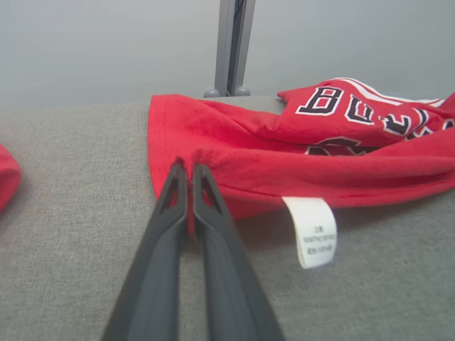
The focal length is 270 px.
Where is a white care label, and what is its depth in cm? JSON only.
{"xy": [312, 216], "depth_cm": 12.1}
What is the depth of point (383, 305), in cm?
14.5
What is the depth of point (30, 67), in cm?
56.8
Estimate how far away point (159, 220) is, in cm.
7.6
